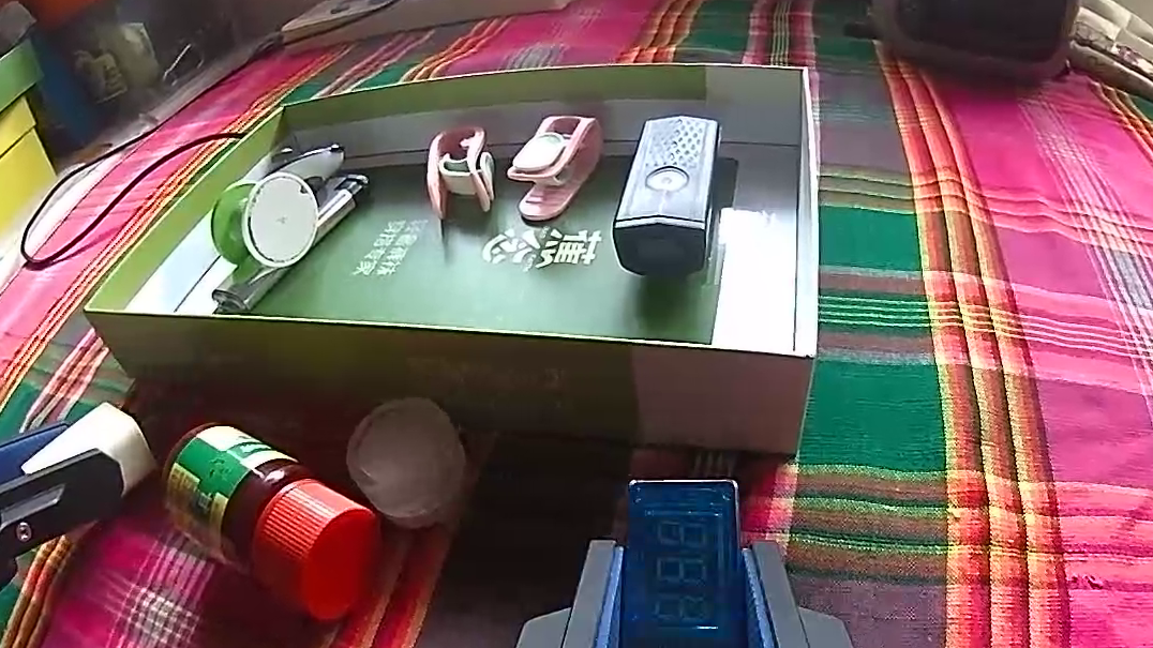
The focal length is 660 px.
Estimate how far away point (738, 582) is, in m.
0.116
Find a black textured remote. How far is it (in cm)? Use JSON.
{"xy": [664, 226], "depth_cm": 18.1}
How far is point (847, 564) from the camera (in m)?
0.138
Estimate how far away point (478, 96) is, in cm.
24.4
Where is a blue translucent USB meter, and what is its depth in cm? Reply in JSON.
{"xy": [682, 574], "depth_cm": 11.8}
